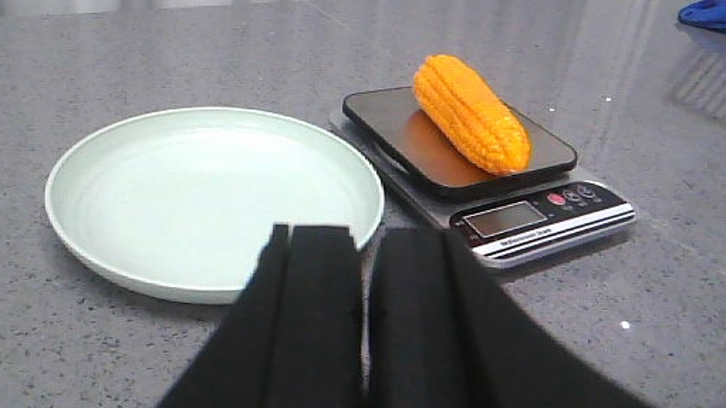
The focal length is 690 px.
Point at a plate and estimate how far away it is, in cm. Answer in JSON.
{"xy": [168, 199], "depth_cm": 44.0}
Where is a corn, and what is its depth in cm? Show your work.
Pixel: (456, 97)
Endpoints: (447, 138), (496, 95)
Apparent size = sqrt((496 - 447)^2 + (138 - 95)^2) = 65 px
Actual size: about 4.5 cm
Depth = focal length * actual size / apparent size = 690 * 4.5 / 65 = 47.8 cm
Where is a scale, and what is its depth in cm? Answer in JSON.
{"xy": [526, 216], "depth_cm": 44.6}
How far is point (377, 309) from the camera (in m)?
0.097
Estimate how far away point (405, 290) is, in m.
0.097
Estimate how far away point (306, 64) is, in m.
0.680
